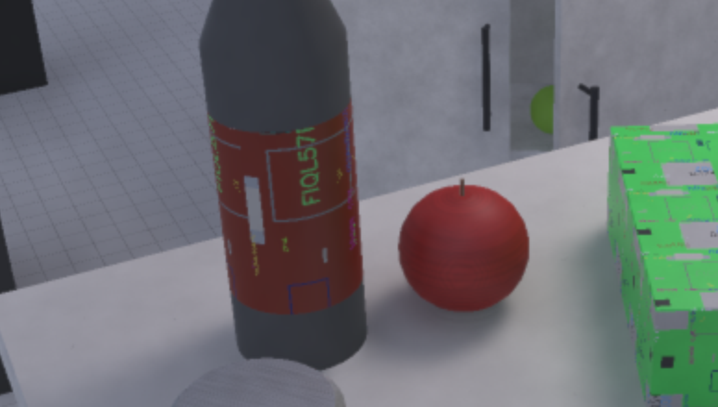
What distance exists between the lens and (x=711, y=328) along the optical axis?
2.252ft

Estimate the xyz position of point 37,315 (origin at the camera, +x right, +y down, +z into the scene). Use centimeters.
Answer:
(-19.4, 6.8, 84.2)

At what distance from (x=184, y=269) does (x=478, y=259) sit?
205mm

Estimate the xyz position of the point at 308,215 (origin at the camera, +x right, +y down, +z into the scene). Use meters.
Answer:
(-0.027, 0.006, 0.726)

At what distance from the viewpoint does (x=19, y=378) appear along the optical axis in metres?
0.79

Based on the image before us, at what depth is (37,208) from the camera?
251.9 cm

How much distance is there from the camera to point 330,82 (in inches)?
27.61

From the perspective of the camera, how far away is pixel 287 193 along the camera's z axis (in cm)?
71.7

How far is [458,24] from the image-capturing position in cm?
187.9

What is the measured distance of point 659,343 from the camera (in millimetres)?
692

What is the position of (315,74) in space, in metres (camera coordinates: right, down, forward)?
(-0.022, -0.064, 0.693)

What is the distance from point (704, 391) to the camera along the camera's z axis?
70.5 centimetres

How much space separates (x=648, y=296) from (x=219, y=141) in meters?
0.23

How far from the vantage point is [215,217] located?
2.45m
